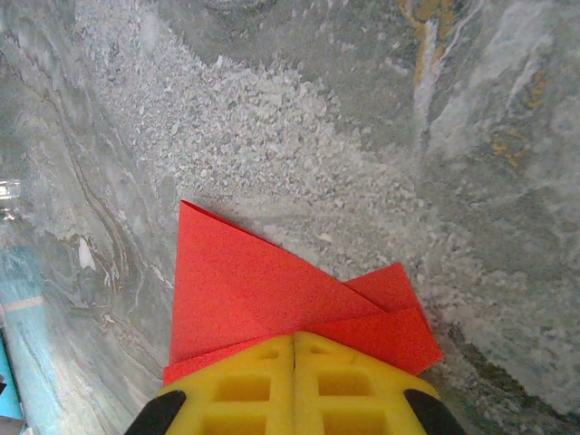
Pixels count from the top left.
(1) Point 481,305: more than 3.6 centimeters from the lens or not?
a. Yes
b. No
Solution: a
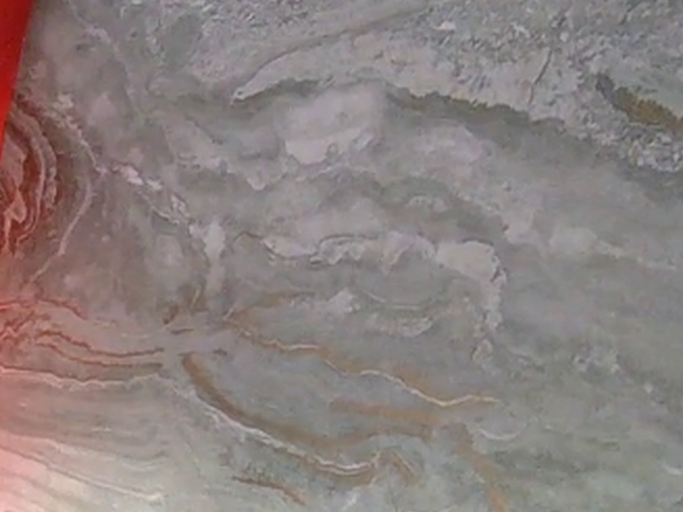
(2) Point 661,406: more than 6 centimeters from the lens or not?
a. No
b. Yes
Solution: b
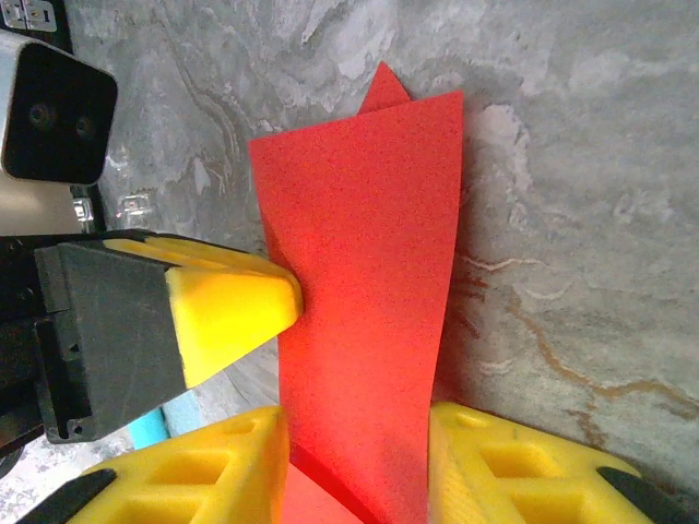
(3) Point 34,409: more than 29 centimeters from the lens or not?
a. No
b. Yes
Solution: a
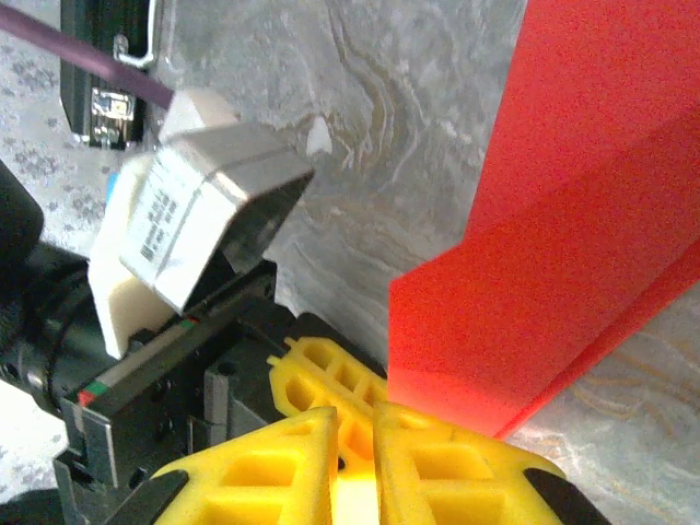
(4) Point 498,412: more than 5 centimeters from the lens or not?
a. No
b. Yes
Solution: b
